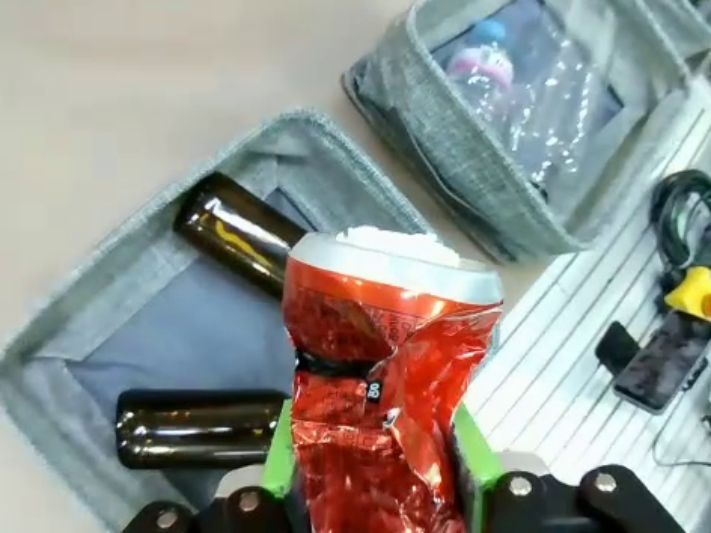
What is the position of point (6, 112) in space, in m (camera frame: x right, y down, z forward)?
(-0.283, -0.128, 0.370)

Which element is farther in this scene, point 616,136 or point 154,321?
point 616,136

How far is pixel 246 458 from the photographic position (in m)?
0.346

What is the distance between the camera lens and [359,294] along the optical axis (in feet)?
0.414

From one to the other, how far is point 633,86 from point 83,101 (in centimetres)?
53.0

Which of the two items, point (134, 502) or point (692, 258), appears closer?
point (134, 502)

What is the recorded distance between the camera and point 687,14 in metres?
0.492

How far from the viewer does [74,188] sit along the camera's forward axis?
1.242ft

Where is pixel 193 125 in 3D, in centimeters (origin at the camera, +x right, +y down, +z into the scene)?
(-12.8, -11.2, 41.0)

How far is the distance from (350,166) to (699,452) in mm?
675

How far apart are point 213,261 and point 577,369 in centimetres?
46.4

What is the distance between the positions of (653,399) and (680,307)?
0.172 m

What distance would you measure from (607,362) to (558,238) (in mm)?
350

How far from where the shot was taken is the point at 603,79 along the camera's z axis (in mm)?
516

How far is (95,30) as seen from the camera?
398 mm

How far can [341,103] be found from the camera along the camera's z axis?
0.445 m

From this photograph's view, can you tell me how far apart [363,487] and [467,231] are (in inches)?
13.81

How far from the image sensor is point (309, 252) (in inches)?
5.19

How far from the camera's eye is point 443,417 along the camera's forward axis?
13.1 centimetres

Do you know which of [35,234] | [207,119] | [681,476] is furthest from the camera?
[681,476]

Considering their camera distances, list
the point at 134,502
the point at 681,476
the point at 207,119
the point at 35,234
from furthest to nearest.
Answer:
the point at 681,476
the point at 207,119
the point at 35,234
the point at 134,502

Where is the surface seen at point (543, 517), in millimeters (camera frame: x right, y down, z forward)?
(37, 49, 95)

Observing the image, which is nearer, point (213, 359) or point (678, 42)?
point (213, 359)
